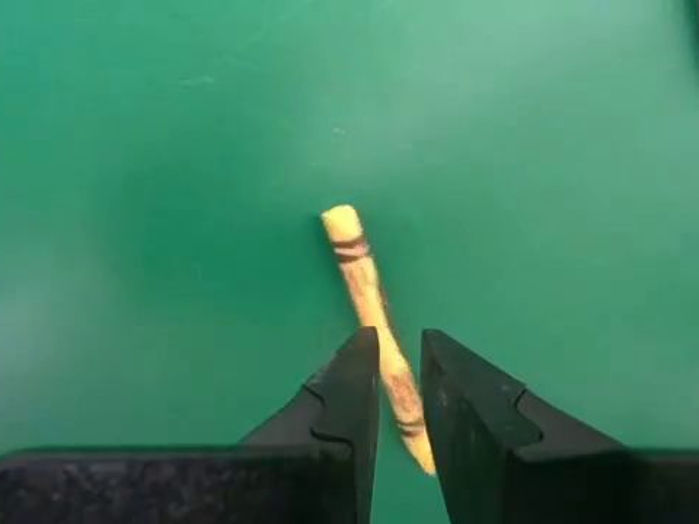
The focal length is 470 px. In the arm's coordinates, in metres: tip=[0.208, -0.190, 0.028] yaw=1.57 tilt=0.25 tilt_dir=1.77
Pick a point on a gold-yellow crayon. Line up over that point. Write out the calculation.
Gold-yellow crayon: at (340, 219)
Going straight down, the gripper lands at: (372, 308)
Offset right in the picture ≈ -0.009 m
Offset up in the picture ≈ 0.026 m
Picture right, in the arm's axes = (cos(yaw), sin(yaw)) = (cos(1.57), sin(1.57)) = (0.001, 1.000)
Picture up, in the arm's axes = (-sin(yaw), cos(yaw)) = (-1.000, 0.001)
Move = offset right × picture right + offset up × picture up = -0.009 × (0.001, 1.000) + 0.026 × (-1.000, 0.001) = (-0.026, -0.009) m
New position = tip + move = (0.208, -0.190) + (-0.026, -0.009) = (0.182, -0.199) m
Length of the move = √((-0.026)² + (-0.009)²) = 0.028 m
Lined up before moving (within 0.02 m)? 0.028 ≥ 0.02, so no
